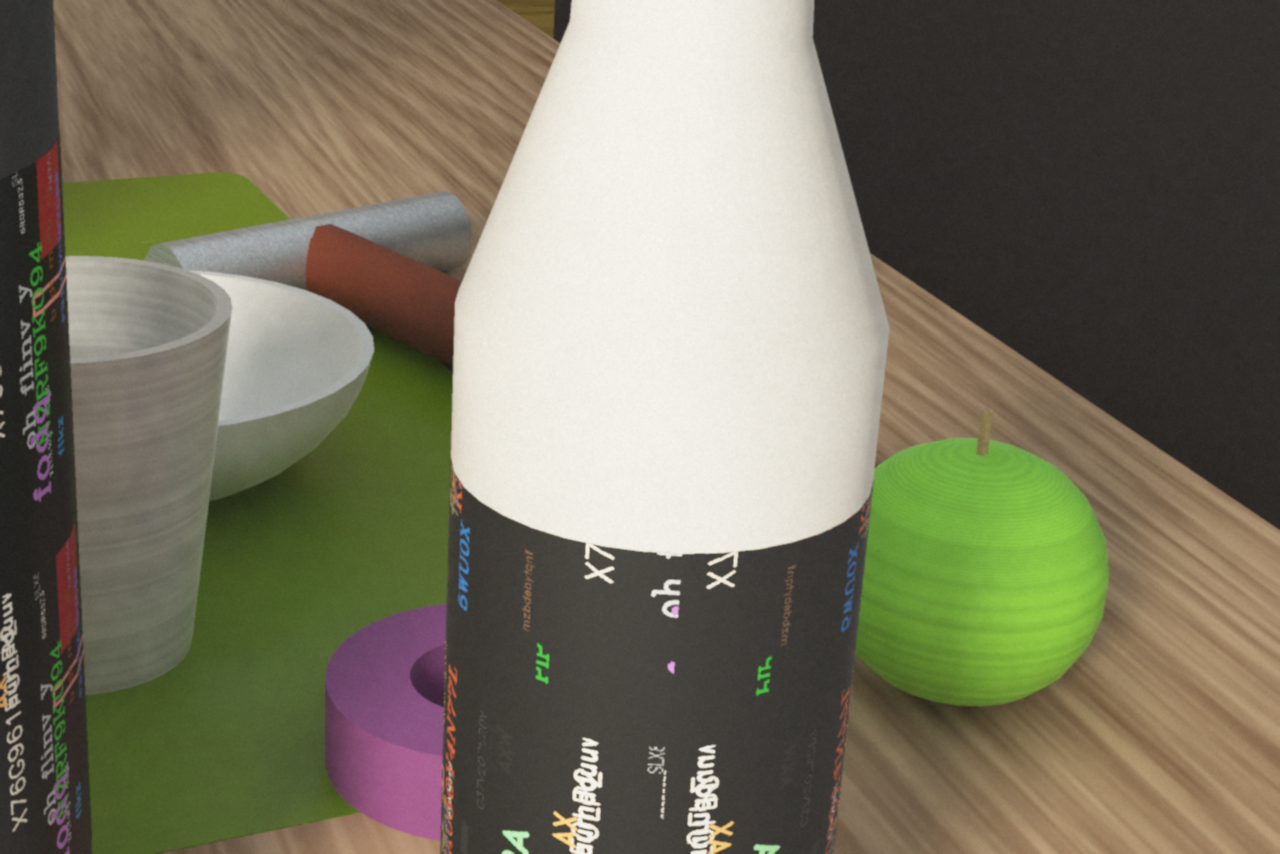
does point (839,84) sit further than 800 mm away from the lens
Yes

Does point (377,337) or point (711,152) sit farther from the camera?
Point (377,337)

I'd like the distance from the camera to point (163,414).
442 mm

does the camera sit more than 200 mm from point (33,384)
Yes

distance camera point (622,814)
296 mm

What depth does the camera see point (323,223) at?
699 mm

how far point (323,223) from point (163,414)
265 mm

